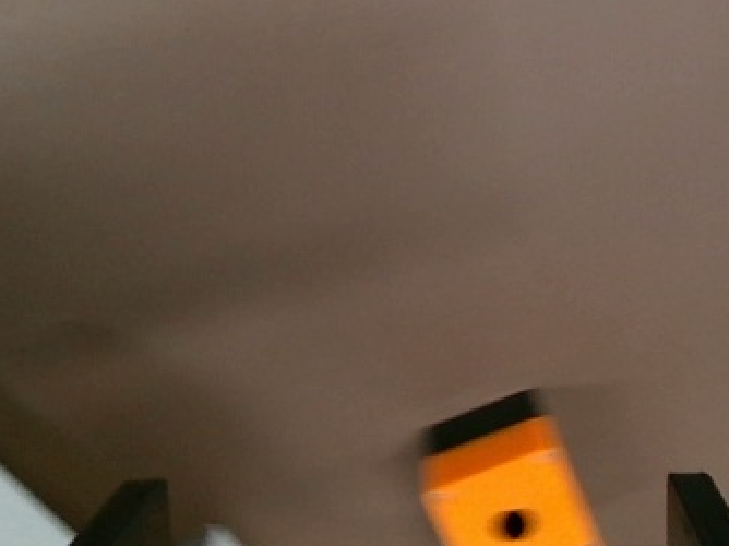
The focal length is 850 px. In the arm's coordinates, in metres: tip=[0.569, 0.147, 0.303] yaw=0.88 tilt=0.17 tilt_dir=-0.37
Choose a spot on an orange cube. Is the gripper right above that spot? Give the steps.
Orange cube: pixel (500, 492)
Where the gripper would land: (418, 137)
Gap right in the picture ≈ 0.040 m
Gap up in the picture ≈ -0.184 m
Picture right, in the arm's axes = (cos(yaw), sin(yaw)) = (cos(0.88), sin(0.88)) = (0.637, 0.771)
Picture up, in the arm's axes = (-sin(yaw), cos(yaw)) = (-0.771, 0.637)
Move = gap right · picture right + gap up · picture up = 0.040 · (0.637, 0.771) + (-0.184) · (-0.771, 0.637) = (0.167, -0.086) m
Goal = tip + move = (0.569, 0.147) + (0.167, -0.086) = (0.736, 0.061) m
Distance to move = √(0.167² + (-0.086)²) = 0.188 m
Lined up (within 0.02 m)? 0.188 ≥ 0.02, so no
